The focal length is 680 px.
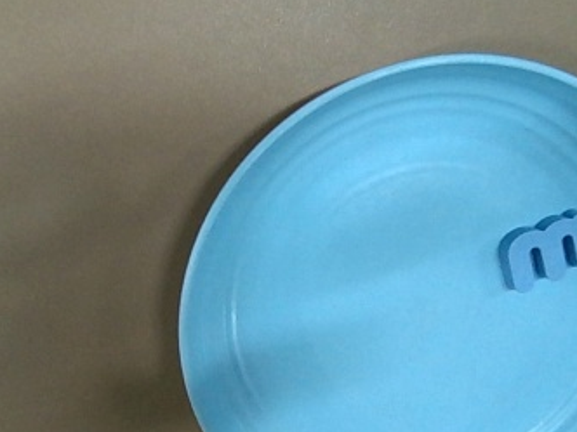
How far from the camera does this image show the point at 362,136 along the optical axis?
0.813 feet

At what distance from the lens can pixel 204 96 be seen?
0.244 metres

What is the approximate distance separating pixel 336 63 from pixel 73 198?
10.8 centimetres

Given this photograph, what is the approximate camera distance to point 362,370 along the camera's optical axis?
27.1 cm

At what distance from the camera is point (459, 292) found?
26.9 cm

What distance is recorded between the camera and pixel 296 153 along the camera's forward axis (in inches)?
9.54

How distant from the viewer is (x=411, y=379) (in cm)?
27.4

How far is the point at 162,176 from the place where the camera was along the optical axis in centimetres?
24.9

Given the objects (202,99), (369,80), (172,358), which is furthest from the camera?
(172,358)

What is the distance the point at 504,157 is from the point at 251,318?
114 mm

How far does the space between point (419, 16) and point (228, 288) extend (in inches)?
4.78

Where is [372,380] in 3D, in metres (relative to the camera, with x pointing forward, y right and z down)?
(0.273, 0.034, 0.067)

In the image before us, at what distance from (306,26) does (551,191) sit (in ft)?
0.371

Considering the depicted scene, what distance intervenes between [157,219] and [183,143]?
3.0cm

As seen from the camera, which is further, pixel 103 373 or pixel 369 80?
pixel 103 373

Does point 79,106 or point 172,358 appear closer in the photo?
point 79,106

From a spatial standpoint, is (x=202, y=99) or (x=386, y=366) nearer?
(x=202, y=99)

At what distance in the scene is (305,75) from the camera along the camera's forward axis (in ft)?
0.809

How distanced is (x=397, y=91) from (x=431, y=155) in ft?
0.102

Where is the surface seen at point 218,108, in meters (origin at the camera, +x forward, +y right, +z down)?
(0.246, -0.026, -0.039)

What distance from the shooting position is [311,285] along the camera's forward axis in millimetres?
261

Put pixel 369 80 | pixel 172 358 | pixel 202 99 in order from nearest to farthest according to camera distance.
pixel 369 80, pixel 202 99, pixel 172 358

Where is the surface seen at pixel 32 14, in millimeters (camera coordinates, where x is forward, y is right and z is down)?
(231, -89, -70)
